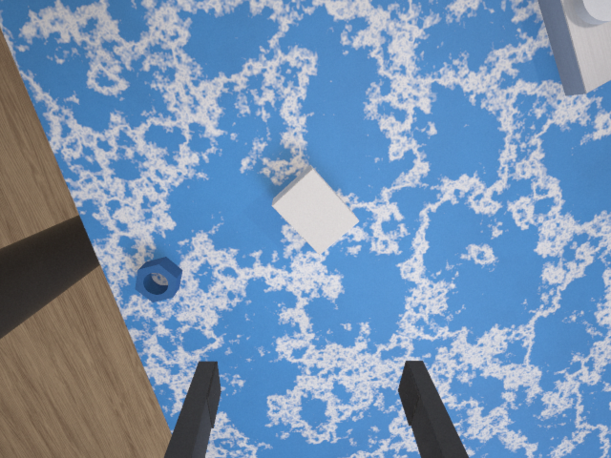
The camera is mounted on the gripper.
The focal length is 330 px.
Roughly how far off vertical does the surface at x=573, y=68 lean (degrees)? ~1°
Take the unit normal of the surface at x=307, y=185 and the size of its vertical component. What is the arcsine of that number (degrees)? ~90°
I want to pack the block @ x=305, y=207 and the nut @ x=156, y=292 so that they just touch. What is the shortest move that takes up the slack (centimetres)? ~10.4 centimeters
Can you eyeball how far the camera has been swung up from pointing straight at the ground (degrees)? ~18°
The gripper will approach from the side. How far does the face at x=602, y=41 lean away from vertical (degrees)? ~90°
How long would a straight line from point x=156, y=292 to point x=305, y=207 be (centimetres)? ~15.1 centimeters
